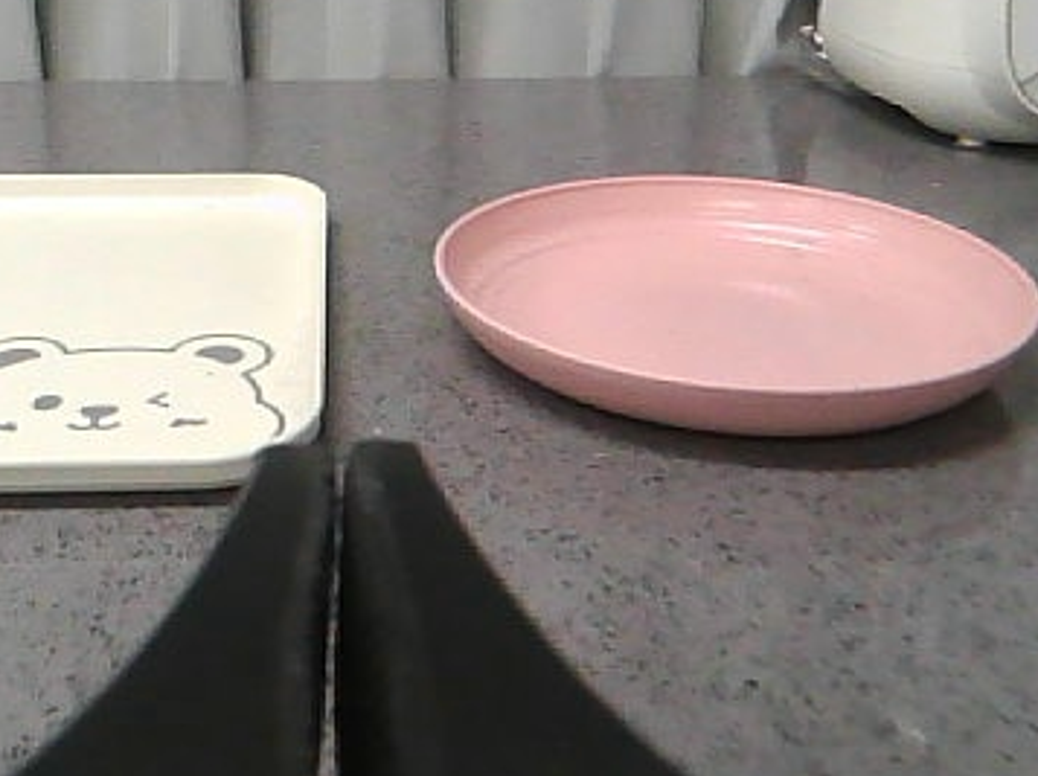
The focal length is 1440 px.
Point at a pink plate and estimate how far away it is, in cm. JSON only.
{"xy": [734, 306], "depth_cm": 51.0}
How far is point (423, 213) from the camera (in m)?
0.632
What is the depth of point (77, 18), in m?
0.900
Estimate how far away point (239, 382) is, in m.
0.460
